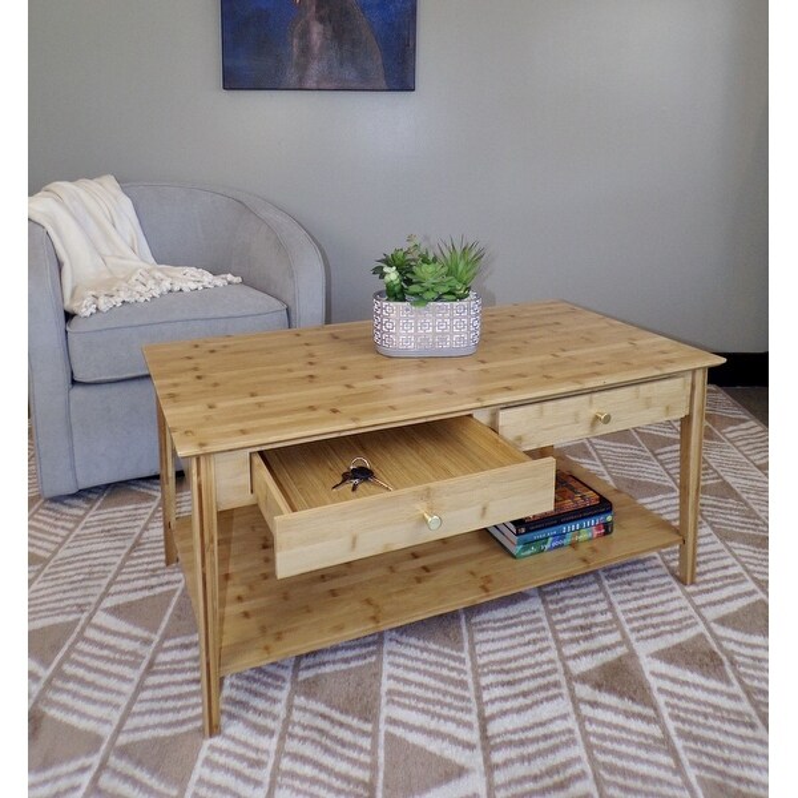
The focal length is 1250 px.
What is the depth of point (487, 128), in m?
3.96
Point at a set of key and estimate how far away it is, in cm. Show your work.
Location: (361, 475)
Opposite edges: (341, 475), (393, 488)
Span in pixels = √((393 - 341)² + (488 - 475)²) = 54 px
True span ≈ 10.1 cm
Depth = focal length · true span / span in pixels = 1250 · 10.1 / 54 = 233.8 cm
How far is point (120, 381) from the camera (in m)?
3.06
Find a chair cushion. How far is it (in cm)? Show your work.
Location: (165, 323)
Opposite edges: (69, 353), (277, 299)
Span in pixels = √((277 - 69)² + (353 - 299)²) = 215 px
True span ≈ 52.7 cm
Depth = focal length · true span / span in pixels = 1250 · 52.7 / 215 = 306.4 cm
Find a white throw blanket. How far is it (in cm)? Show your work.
Location: (105, 246)
Opposite edges: (33, 196), (196, 289)
Span in pixels = √((196 - 33)² + (289 - 196)²) = 188 px
True span ≈ 49.7 cm
Depth = focal length · true span / span in pixels = 1250 · 49.7 / 188 = 330.5 cm
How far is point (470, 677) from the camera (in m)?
2.43
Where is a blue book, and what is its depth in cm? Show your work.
Location: (551, 540)
Opposite edges: (502, 544), (611, 532)
Span in pixels = √((611 - 502)² + (544 - 532)²) = 110 px
True span ≈ 23.4 cm
Depth = focal length · true span / span in pixels = 1250 · 23.4 / 110 = 265.9 cm
